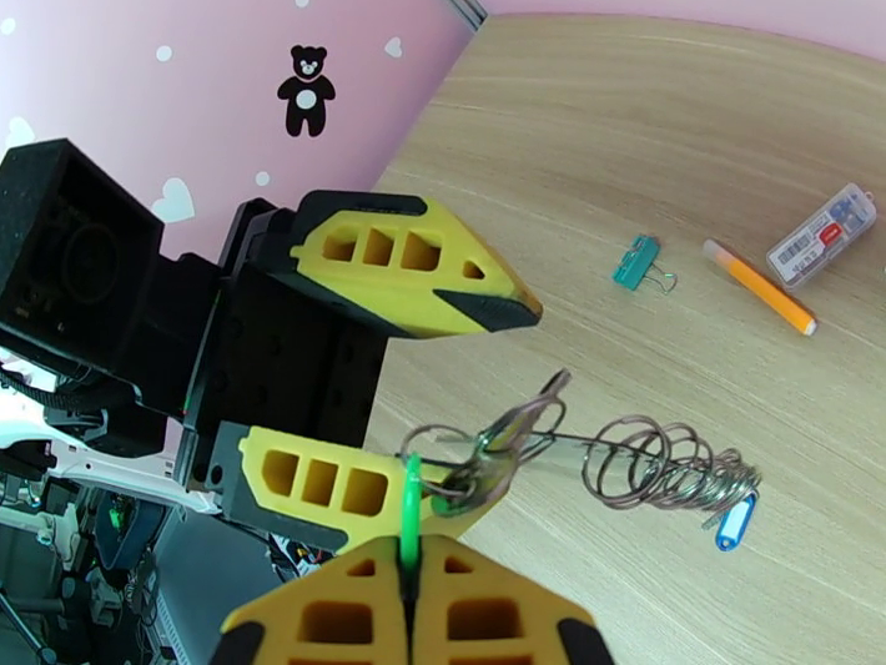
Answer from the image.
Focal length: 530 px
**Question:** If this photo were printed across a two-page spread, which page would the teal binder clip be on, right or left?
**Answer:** right

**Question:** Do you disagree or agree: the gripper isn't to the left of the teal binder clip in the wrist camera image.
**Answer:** disagree

